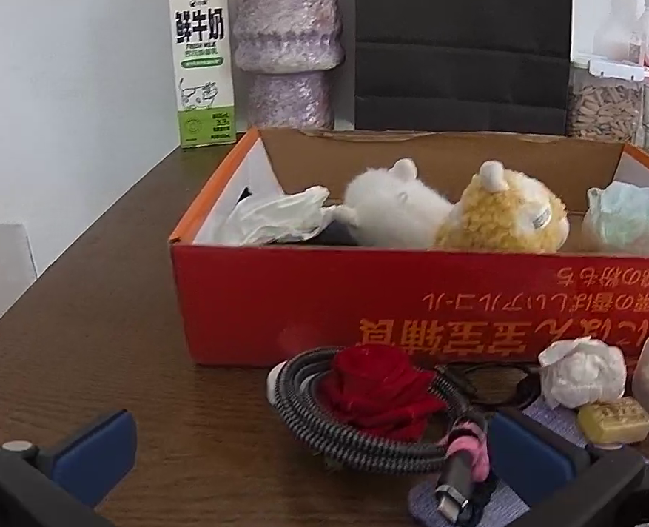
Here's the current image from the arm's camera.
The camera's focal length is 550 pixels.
**Question:** Pixel [296, 301] vs pixel [386, 410]: is the first one farther from the camera? Return a boolean.
**Answer:** true

**Question:** Depth estimate for pixel [450, 442], please. (in centimetres) No need to be exact. Don't use digits.
**Answer:** nineteen centimetres

**Question:** What's the camera's distance to pixel [15, 480], in centimetres? No need to be exact. Don't use digits.
**Answer:** eight centimetres

**Question:** How much distance separates the camera from pixel [172, 223], in centimetres? No need to be exact. Don't use digits.
**Answer:** forty-six centimetres

**Question:** Please tell me the depth of pixel [302, 105] as seen from the camera. (in centimetres) No need to be exact. Don't use digits.
**Answer:** sixty-five centimetres

**Question:** Does pixel [622, 259] fall at a range of less than 10 centimetres from the camera? Return a boolean.
**Answer:** false

